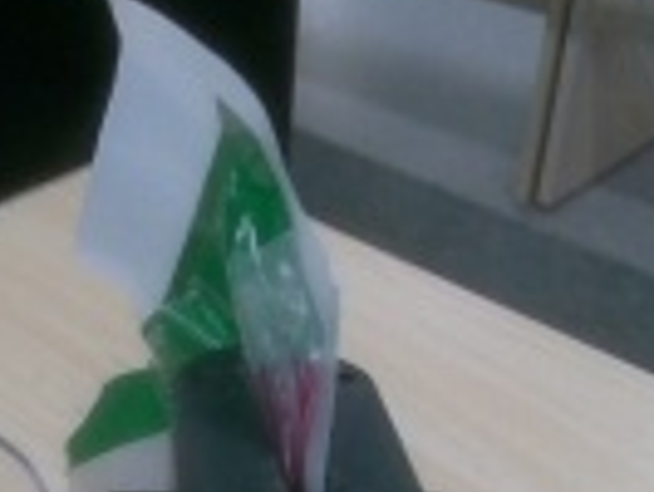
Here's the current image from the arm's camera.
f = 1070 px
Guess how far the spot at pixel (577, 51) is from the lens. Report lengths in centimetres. Approx. 173.6 cm.
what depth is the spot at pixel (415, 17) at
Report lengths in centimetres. Approx. 254.3 cm.
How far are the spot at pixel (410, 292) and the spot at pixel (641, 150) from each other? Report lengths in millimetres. Approx. 1578 mm.
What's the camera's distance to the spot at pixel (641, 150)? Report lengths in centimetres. Approx. 205.0 cm.
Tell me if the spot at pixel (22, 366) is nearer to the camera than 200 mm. No.
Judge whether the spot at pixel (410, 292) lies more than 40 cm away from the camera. Yes.
